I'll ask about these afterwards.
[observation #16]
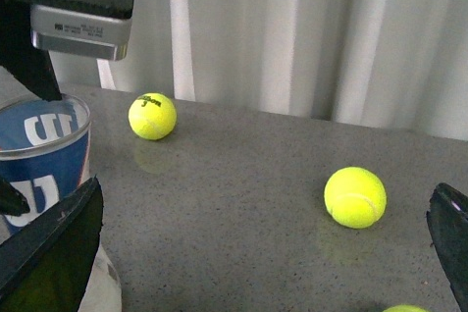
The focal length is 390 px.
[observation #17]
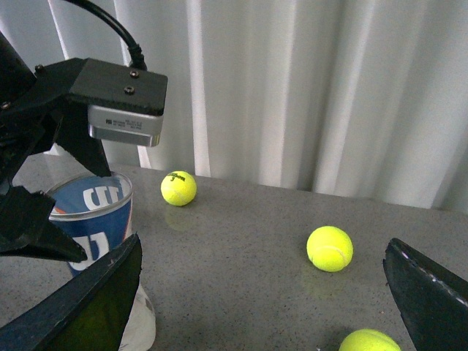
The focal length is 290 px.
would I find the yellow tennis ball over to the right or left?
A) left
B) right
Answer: B) right
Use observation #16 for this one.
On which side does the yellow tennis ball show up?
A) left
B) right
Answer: B) right
